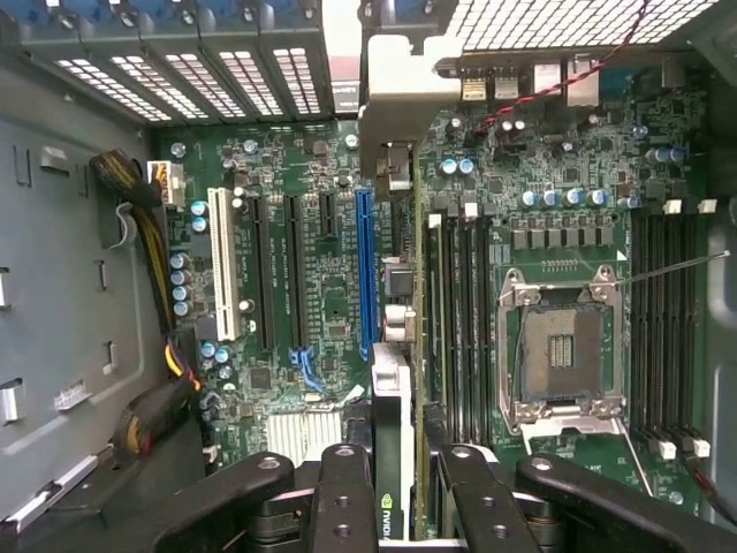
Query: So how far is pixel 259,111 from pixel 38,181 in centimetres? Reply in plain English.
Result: Somewhere around 11.0 centimetres.
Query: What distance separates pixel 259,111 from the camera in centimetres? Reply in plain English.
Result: 23.9 centimetres, roughly.
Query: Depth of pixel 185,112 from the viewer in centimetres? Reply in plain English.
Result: Estimated at 23.3 centimetres.
